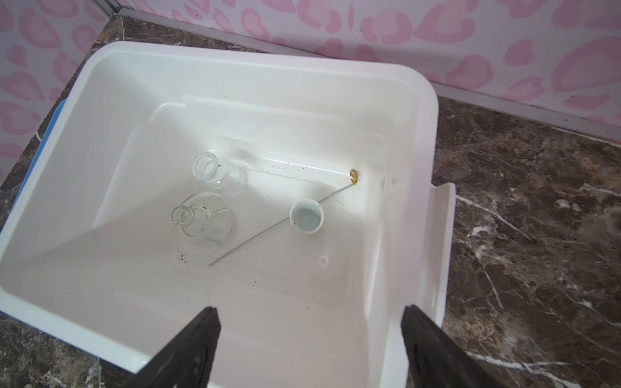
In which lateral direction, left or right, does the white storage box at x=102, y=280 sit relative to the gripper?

Left, that's it.

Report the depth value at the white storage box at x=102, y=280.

Roughly 21.5 cm.

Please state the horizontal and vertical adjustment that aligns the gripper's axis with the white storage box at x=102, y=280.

The gripper should go 20.3 cm left and 8.1 cm down.

